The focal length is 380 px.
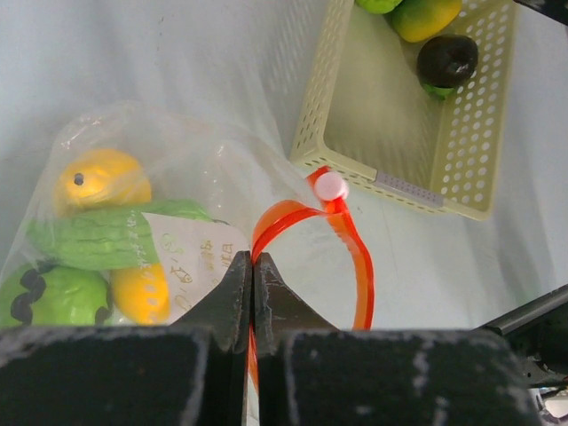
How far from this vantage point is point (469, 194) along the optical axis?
42.3 centimetres

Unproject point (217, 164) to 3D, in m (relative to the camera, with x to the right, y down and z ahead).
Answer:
(-0.066, -0.048, 0.373)

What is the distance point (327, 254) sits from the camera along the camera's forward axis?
0.418 meters

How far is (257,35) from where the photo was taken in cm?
40.8

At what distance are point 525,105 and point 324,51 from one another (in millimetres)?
350

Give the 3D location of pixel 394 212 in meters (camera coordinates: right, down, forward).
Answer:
(0.129, 0.000, 0.458)

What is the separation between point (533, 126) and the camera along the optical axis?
0.573 metres

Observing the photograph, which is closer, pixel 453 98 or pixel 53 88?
pixel 53 88

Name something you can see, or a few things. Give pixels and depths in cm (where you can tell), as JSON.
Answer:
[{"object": "zip-top bag", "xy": [173, 164], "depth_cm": 35.7}, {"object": "zipper", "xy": [359, 262]}, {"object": "white slider", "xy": [331, 186]}]

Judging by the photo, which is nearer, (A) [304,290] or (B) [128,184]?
(B) [128,184]

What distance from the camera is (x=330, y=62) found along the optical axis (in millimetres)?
370

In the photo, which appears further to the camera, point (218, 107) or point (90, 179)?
point (218, 107)

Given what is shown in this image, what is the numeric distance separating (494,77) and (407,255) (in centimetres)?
22.3

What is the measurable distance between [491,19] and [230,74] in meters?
0.332

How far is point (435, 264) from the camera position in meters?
0.476

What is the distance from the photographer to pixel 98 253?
259 mm

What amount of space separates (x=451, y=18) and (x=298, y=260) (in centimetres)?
32.5

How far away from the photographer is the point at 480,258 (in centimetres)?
50.7
